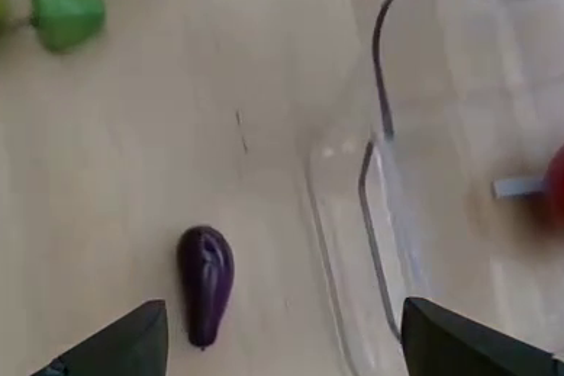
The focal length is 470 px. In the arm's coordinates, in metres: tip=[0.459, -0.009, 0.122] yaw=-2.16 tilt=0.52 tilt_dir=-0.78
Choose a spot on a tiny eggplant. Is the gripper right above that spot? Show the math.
Tiny eggplant: pixel (205, 280)
Going straight down, the gripper lands at: (227, 319)
Gap right in the picture ≈ -0.012 m
Gap up in the picture ≈ 0.017 m
Picture right, in the arm's axes = (cos(yaw), sin(yaw)) = (cos(-2.16), sin(-2.16)) = (-0.556, -0.831)
Picture up, in the arm's axes = (-sin(yaw), cos(yaw)) = (0.831, -0.556)
Move = gap right * picture right + gap up * picture up = -0.012 * (-0.556, -0.831) + 0.017 * (0.831, -0.556) = (0.021, 0.001) m
Target = tip + move = (0.459, -0.009) + (0.021, 0.001) = (0.480, -0.008) m
Distance to move = sqrt(0.021^2 + 0.001^2) = 0.021 m
Lined up (within 0.02 m)? 0.021 >= 0.02, so no
